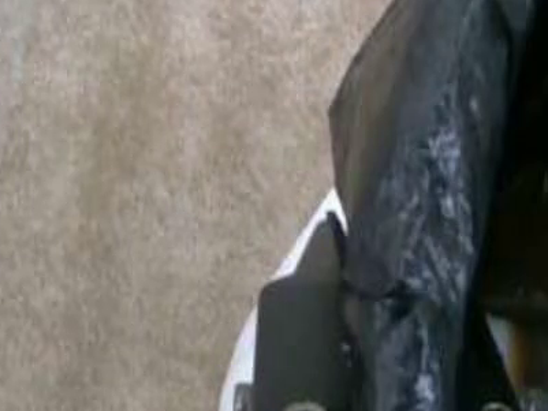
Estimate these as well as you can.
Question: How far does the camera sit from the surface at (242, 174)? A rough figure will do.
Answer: 0.53 m

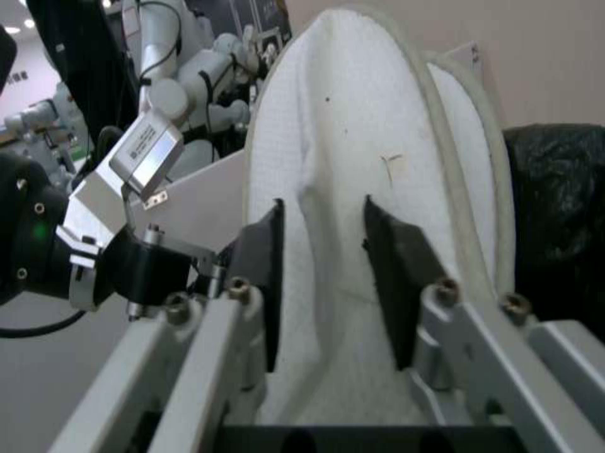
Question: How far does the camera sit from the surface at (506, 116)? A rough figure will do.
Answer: 0.83 m

